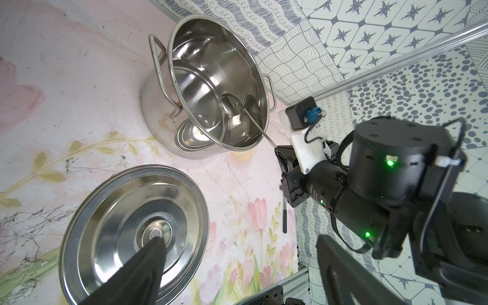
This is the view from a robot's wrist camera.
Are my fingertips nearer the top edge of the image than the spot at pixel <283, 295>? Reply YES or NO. YES
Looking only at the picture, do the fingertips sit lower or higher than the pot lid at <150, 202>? lower
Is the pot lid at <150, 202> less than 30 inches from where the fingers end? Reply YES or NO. YES
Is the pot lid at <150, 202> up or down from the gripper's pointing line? down
